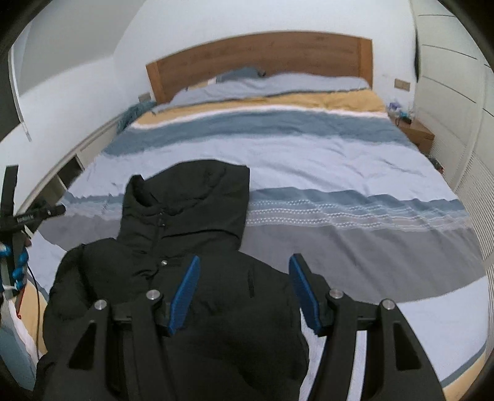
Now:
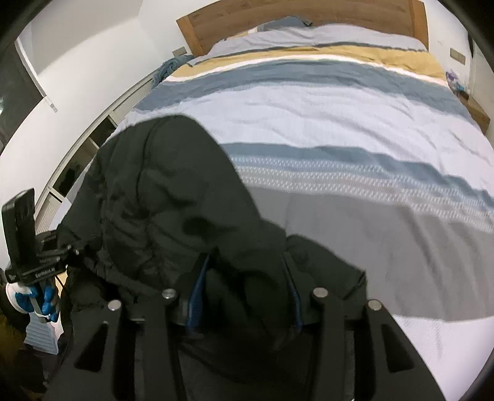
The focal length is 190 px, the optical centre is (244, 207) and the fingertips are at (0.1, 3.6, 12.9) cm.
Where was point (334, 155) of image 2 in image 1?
[270, 195]
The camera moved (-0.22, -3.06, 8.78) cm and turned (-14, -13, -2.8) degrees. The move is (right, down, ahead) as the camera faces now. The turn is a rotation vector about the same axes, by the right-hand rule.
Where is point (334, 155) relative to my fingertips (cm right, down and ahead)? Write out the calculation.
In image 1: (270, 195)
Lens distortion: too large to triangulate
Depth ≈ 29.4 cm
Right of the camera ≈ 15.7 cm
Down from the camera ≈ -8.9 cm
Offset = (right, down, depth) - fingertips = (15.7, -8.9, 29.4) - (0.1, 3.6, 12.9) = (15.6, -12.5, 16.5) cm
Between the fingers? no
